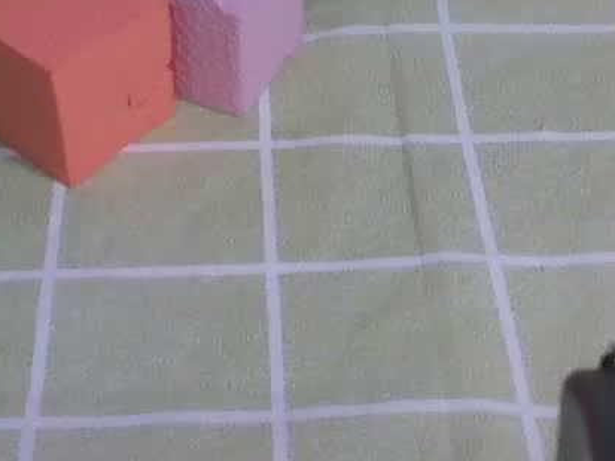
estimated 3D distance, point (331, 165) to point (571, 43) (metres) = 0.076
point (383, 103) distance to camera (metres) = 0.327
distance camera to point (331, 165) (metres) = 0.311
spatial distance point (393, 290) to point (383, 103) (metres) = 0.059
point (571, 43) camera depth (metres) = 0.343
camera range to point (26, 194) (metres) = 0.304
